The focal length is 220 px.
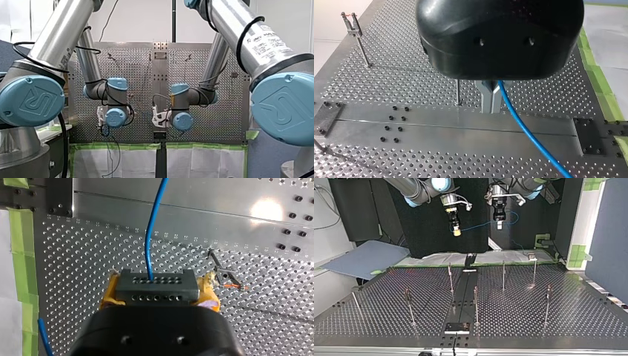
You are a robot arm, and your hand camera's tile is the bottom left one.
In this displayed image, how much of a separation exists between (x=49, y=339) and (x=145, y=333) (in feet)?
1.875

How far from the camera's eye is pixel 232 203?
0.415 metres

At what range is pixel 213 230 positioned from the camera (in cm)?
43.6

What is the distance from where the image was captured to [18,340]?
0.571m

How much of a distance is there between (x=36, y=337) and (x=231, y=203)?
0.550 metres

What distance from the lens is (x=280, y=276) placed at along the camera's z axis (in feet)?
1.498

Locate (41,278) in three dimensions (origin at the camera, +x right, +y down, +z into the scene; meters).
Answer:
(-0.257, 0.020, 0.500)

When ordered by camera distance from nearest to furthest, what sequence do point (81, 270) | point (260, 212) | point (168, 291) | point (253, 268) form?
1. point (168, 291)
2. point (260, 212)
3. point (253, 268)
4. point (81, 270)

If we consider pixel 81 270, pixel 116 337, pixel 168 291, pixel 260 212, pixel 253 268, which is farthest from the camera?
pixel 81 270

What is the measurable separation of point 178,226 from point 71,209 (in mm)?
213

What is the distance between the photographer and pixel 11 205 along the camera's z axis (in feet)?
1.457

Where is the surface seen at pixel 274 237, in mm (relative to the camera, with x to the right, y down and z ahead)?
(230, -62, 431)

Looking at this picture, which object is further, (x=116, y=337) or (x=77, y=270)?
(x=77, y=270)

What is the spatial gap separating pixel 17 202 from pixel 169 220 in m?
0.304

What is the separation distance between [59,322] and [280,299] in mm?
509

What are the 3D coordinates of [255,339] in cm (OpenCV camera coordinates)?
(22.8, 16.0, 51.4)

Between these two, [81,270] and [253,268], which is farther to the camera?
[81,270]

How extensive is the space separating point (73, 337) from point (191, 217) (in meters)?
0.401

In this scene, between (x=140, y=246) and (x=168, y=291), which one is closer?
(x=168, y=291)

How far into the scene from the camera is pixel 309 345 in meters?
0.510

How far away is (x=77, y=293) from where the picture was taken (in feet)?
1.671

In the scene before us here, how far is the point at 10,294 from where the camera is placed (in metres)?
0.522

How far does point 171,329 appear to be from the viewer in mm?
77
